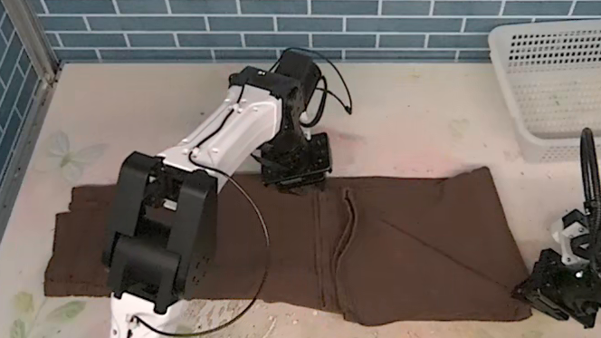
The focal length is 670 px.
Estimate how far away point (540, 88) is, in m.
1.20
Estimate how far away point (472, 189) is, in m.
1.02
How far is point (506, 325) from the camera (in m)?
0.92
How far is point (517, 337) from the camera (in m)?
0.91
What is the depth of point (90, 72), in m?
1.23
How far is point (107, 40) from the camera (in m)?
1.23
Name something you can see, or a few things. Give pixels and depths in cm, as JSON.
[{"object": "white plastic perforated basket", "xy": [575, 90], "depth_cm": 119.9}]
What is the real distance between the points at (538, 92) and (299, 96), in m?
0.55
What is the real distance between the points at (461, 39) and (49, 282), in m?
0.79
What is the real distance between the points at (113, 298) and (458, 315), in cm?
48.0
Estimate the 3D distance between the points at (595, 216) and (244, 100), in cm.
43.6
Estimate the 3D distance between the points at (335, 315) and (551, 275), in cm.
29.3
